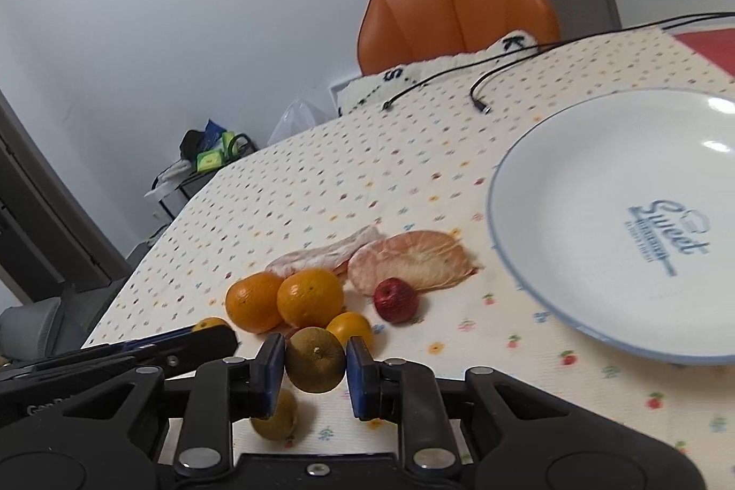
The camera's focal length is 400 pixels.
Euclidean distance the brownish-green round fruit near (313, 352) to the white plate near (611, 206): 7.3 inches
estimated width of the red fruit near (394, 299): 1.0 inches
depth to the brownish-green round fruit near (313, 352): 4.9 inches
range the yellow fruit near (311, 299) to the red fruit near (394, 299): 1.8 inches
